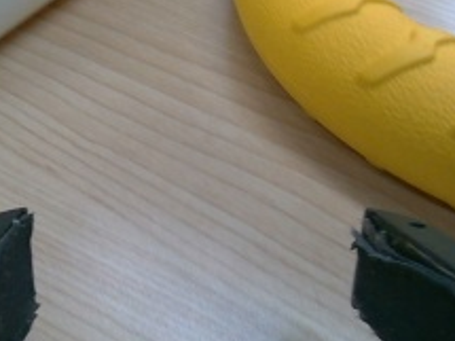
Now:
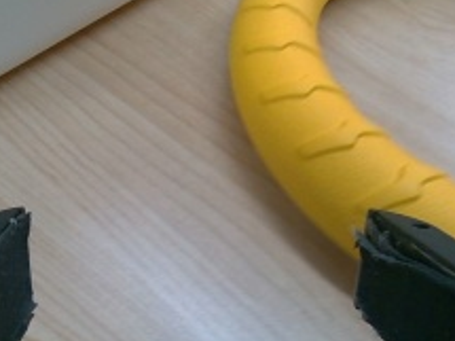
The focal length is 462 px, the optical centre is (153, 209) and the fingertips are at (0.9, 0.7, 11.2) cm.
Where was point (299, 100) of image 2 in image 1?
[348, 18]
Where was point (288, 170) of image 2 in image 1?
[347, 105]
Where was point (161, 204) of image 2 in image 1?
[190, 179]
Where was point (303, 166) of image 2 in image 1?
[369, 94]
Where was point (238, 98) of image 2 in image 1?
[256, 44]
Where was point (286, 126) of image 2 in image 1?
[337, 51]
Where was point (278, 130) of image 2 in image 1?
[326, 59]
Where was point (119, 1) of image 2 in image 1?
out of view
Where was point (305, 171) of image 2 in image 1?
[371, 101]
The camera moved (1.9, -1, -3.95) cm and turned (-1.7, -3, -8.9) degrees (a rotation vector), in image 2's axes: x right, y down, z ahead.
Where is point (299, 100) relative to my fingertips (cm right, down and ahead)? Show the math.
In image 1: (348, 18)
Lens distortion: small
Corrected for the turn = (348, 18) rotated by (1.7, 3, 8.9) degrees = (409, 32)
Disparity in x = 409 - 299 = 110 px
Pixels from centre = 409 - 153 = 256 px
Depth = (focal length * move right - pixels from centre * move ahead) / disparity = (462 * 1.9 - 256 * (-3.95)) / 110 = (877.8 - (-1011.2)) / 110 = 1889 / 110 = 17.2 cm
Right of the camera = (x - centre x) * depth / focal length = (299 - 153) * 17.2 / 462 = 5.4 cm
Down from the camera = (y - centre y) * depth / focal length = (100 - 209) * 17.2 / 462 = -4.1 cm
Offset = (right, down, depth) - fingertips = (5.4, -4.1, 17.2) - (0.9, 0.7, 11.2) = (4.5, -4.8, 6.0) cm
Between the fingers? no
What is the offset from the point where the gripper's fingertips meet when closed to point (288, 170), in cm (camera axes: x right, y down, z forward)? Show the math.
In image 1: (347, 105)
Lens distortion: small
Corrected for the turn = (347, 105) rotated by (1.7, 3, 8.9) degrees = (393, 122)
Disparity in x = 393 - 288 = 105 px
Pixels from centre = 393 - 153 = 240 px
Depth = (focal length * move right - pixels from centre * move ahead) / disparity = (462 * 1.9 - 240 * (-3.95)) / 105 = (877.8 - (-948)) / 105 = 1825.8 / 105 = 17.4 cm
Right of the camera = (x - centre x) * depth / focal length = (288 - 153) * 17.4 / 462 = 5.1 cm
Down from the camera = (y - centre y) * depth / focal length = (170 - 209) * 17.4 / 462 = -1.5 cm
Offset = (right, down, depth) - fingertips = (5.1, -1.5, 17.4) - (0.9, 0.7, 11.2) = (4.2, -2.2, 6.2) cm
Between the fingers? no
